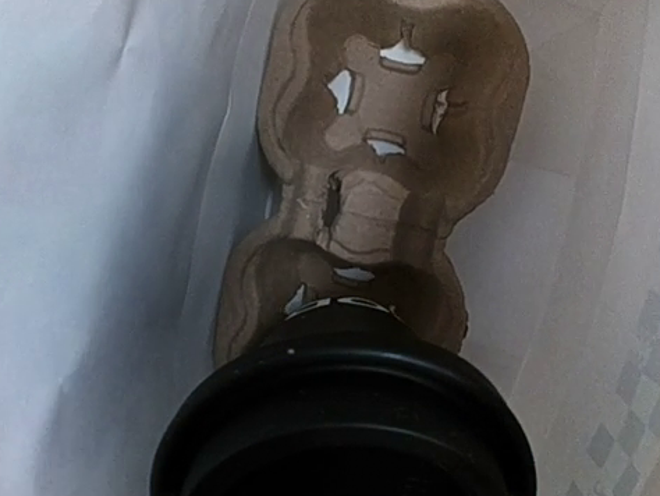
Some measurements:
1. I'm checking: the spot at pixel x=259, y=447 further than 30 millimetres from the camera?
yes
2. Could you estimate how far the spot at pixel x=343, y=335 is from the camera? I need it in millimetres. Number only.
86
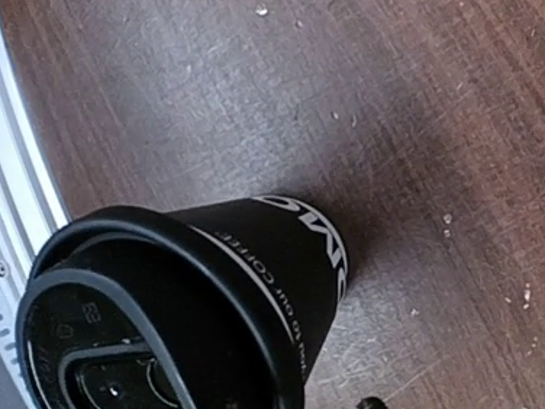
3. I'm checking: the spot at pixel x=515, y=261 further than 90 millimetres from the camera?
yes
4. Could you estimate how far the spot at pixel x=213, y=343 is from the camera? I need it in millimetres. Number only.
103
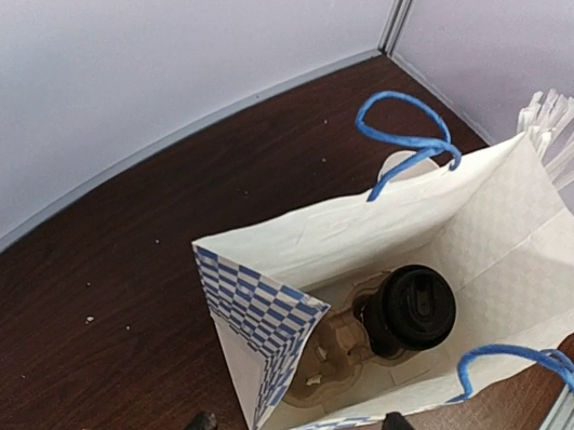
5. I'm checking: the spot at pixel x=171, y=197 further than 720 millimetres from the camera?
no
6. Could you estimate how far the spot at pixel x=265, y=170 is from the camera? I need it in millimetres. Number only.
547
